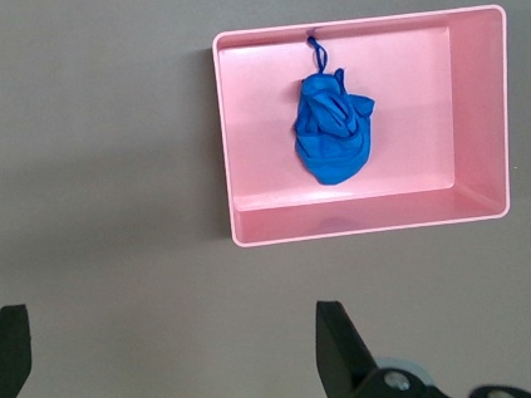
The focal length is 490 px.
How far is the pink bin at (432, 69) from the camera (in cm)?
56.6
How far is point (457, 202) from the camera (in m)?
0.607
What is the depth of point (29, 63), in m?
0.608
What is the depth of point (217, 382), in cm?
67.8
